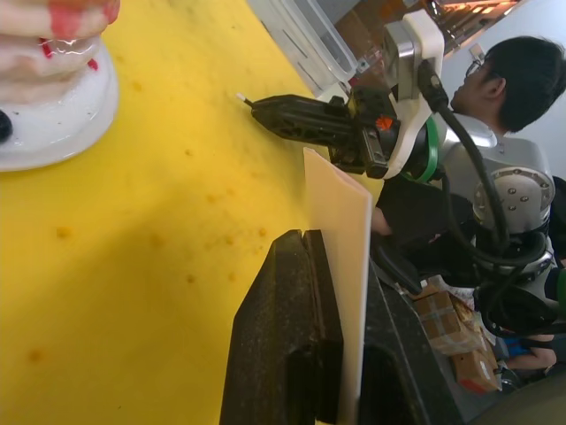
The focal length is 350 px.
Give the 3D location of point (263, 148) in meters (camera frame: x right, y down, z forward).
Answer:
(-0.013, -0.042, 0.224)

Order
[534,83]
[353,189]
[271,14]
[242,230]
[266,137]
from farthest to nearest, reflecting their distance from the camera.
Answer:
[534,83]
[271,14]
[266,137]
[242,230]
[353,189]

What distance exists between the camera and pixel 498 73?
0.82 metres

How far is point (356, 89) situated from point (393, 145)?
0.05 metres

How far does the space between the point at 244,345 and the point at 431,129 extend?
0.760ft

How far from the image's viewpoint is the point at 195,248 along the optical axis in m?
0.15

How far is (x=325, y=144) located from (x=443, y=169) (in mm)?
96

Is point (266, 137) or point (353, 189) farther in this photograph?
point (266, 137)

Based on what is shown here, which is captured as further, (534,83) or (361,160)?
(534,83)

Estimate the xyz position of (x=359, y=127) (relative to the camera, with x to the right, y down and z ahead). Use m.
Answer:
(0.050, -0.056, 0.231)

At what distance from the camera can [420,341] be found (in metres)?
0.06

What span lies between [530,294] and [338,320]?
29.3 centimetres

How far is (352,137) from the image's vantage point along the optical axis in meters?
0.24

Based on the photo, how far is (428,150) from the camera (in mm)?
250

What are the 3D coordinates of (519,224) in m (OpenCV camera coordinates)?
(0.182, 0.009, 0.268)

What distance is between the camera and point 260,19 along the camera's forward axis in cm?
37.6

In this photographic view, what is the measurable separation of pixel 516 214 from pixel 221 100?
9.19 inches

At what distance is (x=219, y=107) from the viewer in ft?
0.71

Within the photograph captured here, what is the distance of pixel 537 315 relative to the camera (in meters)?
0.28

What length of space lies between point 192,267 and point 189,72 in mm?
131

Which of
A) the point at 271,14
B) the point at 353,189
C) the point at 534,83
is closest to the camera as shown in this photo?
the point at 353,189

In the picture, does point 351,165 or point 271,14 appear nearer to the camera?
point 351,165

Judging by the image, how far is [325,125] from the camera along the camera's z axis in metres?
0.23
